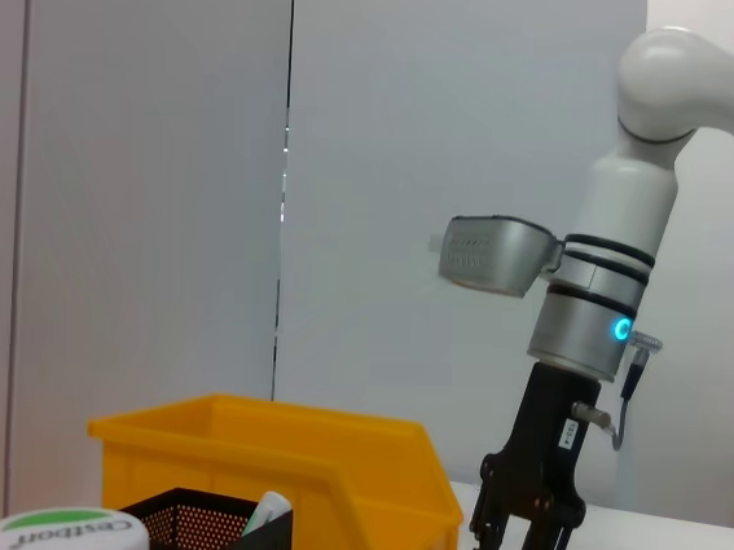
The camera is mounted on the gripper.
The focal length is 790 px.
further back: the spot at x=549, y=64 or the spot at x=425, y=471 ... the spot at x=549, y=64
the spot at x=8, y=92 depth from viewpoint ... 57 cm
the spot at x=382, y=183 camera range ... 93 cm
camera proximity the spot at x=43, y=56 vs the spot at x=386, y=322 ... the spot at x=43, y=56
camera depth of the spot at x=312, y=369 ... 96 cm
